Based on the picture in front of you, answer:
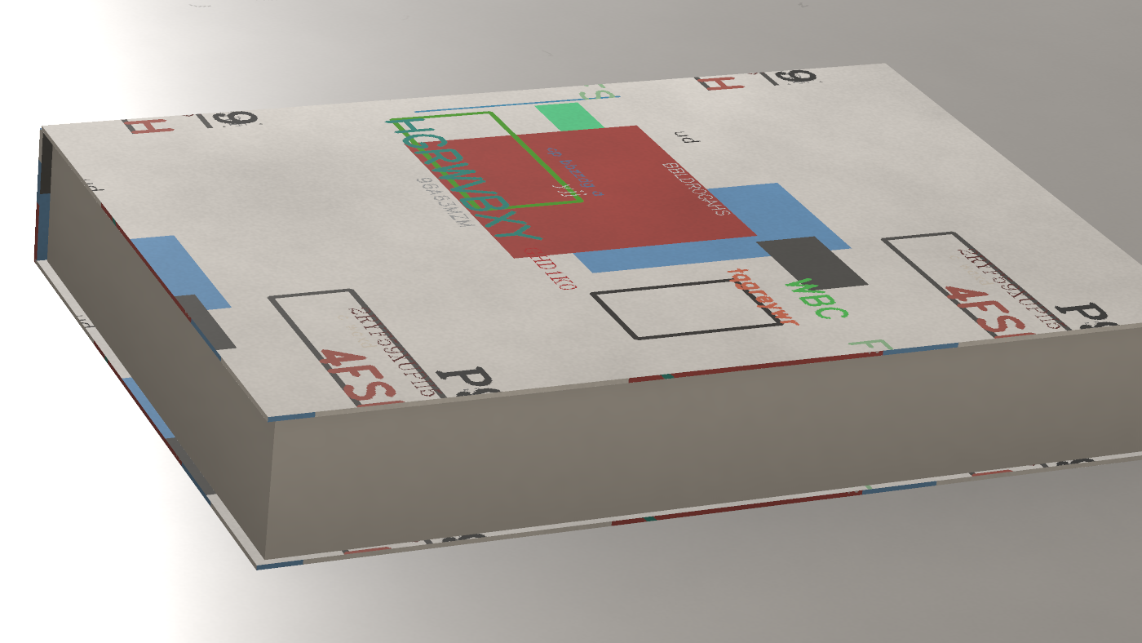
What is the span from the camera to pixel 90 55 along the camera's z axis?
900mm

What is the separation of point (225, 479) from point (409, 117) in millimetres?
125

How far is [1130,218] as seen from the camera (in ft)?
2.870

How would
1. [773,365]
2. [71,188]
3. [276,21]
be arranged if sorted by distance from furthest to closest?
1. [276,21]
2. [71,188]
3. [773,365]

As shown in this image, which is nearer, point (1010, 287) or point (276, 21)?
point (1010, 287)

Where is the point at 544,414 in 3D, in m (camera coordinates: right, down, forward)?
(-0.005, 0.017, 0.704)

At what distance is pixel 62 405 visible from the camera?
74.0 cm

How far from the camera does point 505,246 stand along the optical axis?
29.62 inches

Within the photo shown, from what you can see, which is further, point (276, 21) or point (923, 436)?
point (276, 21)

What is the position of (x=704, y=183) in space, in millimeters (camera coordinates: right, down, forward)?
(27, -28, 790)

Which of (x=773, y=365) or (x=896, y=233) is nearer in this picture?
(x=773, y=365)

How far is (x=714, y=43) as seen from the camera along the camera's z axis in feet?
3.107

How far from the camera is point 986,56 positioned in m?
0.958

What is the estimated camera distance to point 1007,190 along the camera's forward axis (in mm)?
803

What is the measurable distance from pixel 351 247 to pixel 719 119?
0.110 m

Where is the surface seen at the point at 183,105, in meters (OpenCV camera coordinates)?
(-0.087, -0.048, 0.879)

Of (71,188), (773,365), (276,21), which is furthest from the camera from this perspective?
(276,21)

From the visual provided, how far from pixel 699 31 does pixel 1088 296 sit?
217 mm

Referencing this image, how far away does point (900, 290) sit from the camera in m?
0.752

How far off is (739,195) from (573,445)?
3.81 inches

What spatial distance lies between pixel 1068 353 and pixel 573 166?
110 millimetres

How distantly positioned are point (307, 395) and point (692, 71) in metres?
0.264

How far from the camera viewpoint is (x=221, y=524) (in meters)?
0.704
